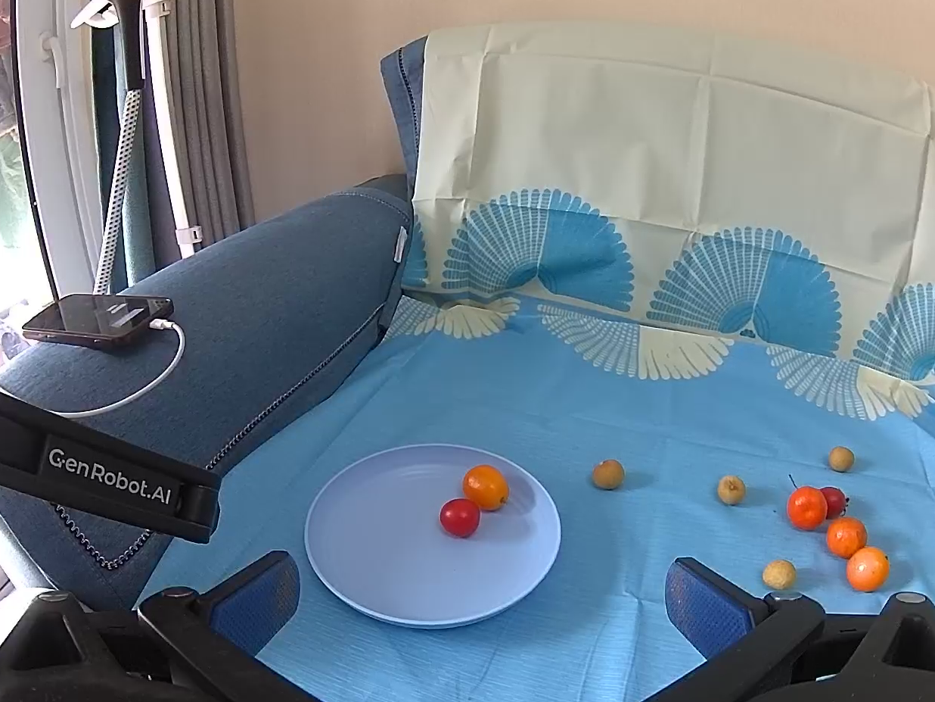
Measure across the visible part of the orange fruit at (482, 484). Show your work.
Physical span ~ 3.9 cm
Opposite edges: (467, 473), (506, 501)
Span in pixels = sqrt((506 - 467)**2 + (501 - 473)**2) = 48 px
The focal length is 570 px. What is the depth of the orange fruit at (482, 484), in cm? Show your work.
Depth = focal length * physical span / span in pixels = 570 * 3.9 / 48 = 46.3 cm
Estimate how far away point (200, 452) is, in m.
0.440
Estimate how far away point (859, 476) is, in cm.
48.3
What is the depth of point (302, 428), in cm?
52.9
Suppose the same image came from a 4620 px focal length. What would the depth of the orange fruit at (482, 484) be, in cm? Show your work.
Depth = focal length * physical span / span in pixels = 4620 * 3.9 / 48 = 375.4 cm
